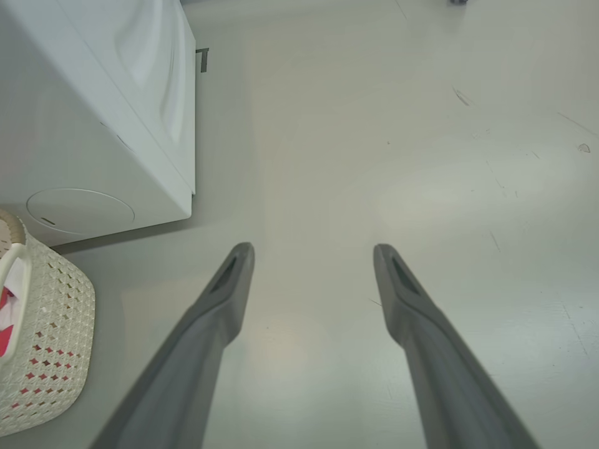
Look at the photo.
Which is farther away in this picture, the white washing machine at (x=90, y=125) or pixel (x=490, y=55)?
pixel (x=490, y=55)
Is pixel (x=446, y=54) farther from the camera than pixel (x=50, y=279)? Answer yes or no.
Yes
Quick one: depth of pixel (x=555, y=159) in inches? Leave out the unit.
16.6
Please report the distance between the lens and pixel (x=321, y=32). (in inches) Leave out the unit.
25.3
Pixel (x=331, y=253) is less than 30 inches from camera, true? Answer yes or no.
Yes
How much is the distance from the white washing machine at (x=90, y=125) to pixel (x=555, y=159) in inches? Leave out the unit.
21.8
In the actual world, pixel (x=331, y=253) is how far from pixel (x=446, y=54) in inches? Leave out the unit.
17.6
